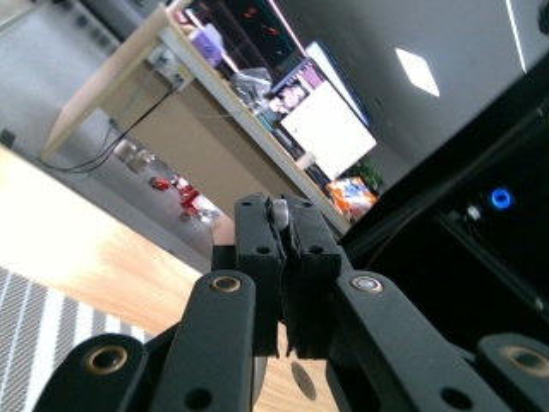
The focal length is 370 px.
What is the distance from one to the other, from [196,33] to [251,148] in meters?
0.518

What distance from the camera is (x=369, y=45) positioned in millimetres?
3847

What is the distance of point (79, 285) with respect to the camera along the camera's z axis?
248 millimetres

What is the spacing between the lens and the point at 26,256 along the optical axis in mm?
226

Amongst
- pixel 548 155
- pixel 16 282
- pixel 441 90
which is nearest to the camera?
pixel 16 282

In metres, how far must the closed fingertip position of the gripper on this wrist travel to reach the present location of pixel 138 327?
0.206

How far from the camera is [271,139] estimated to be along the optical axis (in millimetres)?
1646

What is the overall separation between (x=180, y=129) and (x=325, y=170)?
40.04 inches

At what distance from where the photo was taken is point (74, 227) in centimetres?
28.4

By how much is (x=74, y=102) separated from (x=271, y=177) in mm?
1012

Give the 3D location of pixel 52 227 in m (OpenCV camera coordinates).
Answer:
(-0.166, 0.016, 0.263)

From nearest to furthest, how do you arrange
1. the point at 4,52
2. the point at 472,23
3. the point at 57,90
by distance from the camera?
1. the point at 4,52
2. the point at 57,90
3. the point at 472,23

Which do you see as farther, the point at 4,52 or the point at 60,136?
the point at 4,52

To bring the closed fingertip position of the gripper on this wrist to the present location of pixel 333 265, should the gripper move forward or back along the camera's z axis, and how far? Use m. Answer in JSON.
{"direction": "back", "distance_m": 0.033}

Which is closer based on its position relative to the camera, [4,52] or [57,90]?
[4,52]

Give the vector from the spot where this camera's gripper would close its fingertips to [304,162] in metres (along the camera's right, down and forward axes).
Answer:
(0.149, -0.231, 1.812)

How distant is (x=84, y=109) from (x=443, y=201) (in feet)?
4.783

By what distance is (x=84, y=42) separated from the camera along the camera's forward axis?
9.722 ft

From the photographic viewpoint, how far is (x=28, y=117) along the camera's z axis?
5.232 feet

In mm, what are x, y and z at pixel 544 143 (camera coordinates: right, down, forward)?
(973, -227, 1436)

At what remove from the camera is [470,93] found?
10.971 feet

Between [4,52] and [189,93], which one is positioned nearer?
[189,93]

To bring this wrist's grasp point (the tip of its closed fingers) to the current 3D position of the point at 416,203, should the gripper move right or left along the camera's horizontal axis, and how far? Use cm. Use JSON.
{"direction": "right", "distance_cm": 56.3}

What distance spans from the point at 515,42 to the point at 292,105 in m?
1.672

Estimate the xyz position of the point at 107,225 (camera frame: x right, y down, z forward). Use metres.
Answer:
(-0.152, 0.018, 0.325)

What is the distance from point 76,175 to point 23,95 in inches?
20.44

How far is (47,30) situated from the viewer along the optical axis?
97.34 inches
